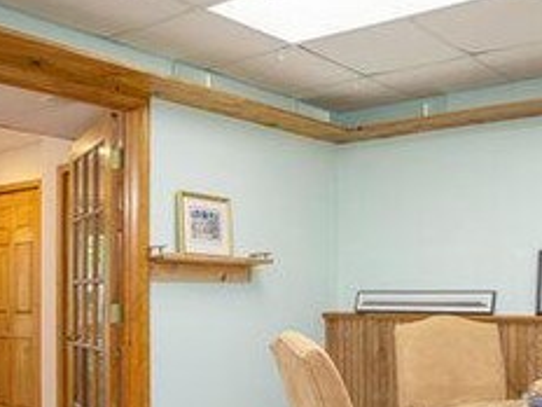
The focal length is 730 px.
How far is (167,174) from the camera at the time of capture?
390 cm

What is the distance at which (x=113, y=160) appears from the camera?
3852 millimetres

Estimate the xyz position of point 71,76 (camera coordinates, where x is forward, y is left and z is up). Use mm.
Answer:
(3444, 884, 551)

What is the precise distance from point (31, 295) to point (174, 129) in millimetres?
2870

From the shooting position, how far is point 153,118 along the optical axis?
3.86 m

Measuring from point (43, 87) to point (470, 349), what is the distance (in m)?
2.33

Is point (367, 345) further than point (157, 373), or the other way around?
point (367, 345)

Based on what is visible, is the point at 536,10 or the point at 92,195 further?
the point at 92,195

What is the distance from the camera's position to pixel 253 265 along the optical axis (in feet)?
13.8

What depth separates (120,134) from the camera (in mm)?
3831

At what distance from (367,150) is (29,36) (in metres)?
2.41

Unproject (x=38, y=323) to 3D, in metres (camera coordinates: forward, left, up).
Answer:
(6.05, 1.89, -1.00)

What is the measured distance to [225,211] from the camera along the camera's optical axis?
13.6 feet

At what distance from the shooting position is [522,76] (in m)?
4.24

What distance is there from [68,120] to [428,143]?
2216 mm

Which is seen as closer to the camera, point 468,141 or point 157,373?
point 157,373

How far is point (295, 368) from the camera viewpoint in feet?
6.84

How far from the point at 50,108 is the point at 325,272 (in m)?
1.95

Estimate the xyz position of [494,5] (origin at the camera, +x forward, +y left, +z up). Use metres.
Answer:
(3.25, -0.98, 0.84)

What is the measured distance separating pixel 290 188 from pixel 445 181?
3.14ft

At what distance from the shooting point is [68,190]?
5.35 m
